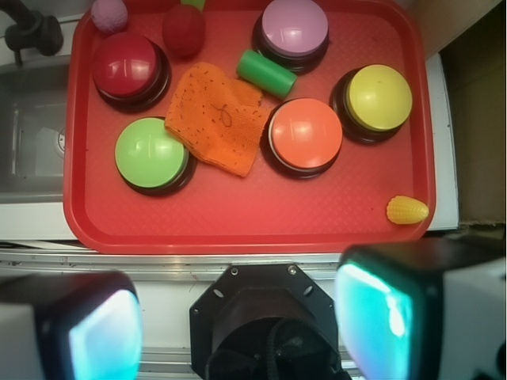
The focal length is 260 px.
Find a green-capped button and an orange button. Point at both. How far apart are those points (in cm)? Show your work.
Green-capped button: pixel (150, 153), depth: about 25.2 cm
Orange button: pixel (306, 134), depth: about 25.6 cm
Difference in the image plane: about 15.4 cm
Depth difference = 25.6 - 25.2 = 0.4 cm
Straight-line distance = sqrt(difference in the image plane^2 + depth difference^2) = sqrt(15.4^2 + 0.4^2) = 15.4 cm
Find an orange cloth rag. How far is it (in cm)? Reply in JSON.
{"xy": [224, 117], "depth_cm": 26.2}
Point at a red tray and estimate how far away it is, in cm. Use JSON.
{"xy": [238, 226], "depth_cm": 28.7}
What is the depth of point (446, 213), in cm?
29.6
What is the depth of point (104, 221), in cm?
28.7
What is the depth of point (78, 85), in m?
0.28
